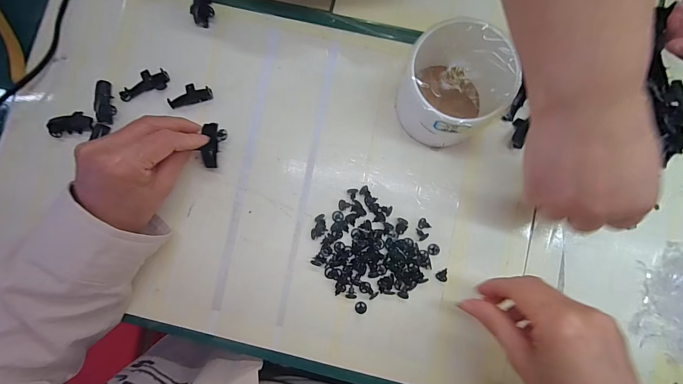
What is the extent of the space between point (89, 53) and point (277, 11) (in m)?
0.196

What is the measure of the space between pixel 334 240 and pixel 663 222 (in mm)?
309

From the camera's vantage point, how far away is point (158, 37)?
325 mm

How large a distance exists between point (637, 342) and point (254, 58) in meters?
0.452

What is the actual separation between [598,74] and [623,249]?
21.7 centimetres

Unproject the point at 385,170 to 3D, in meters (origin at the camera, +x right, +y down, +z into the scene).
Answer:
(0.043, -0.021, 0.310)

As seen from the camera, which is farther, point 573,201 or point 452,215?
point 452,215

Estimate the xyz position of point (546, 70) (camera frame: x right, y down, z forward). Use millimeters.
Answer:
(117, -70, 182)

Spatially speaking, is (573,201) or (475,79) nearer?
(573,201)

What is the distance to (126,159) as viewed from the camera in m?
0.222

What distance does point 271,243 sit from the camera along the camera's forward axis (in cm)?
30.6

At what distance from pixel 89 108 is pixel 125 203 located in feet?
0.530

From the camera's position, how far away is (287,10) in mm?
331

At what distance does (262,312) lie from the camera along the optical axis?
0.981 feet

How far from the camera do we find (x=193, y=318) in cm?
29.4

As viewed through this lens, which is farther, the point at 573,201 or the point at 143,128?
the point at 143,128

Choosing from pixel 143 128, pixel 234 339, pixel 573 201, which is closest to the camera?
pixel 573 201

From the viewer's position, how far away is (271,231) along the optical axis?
1.007 ft

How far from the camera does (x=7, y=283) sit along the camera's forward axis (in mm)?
228

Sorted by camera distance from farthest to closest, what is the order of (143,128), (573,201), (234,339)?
(234,339), (143,128), (573,201)

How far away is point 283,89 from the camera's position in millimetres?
322

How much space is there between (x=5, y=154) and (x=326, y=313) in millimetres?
359

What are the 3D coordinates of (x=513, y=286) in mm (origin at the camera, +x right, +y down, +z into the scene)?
(123, 68, 228)
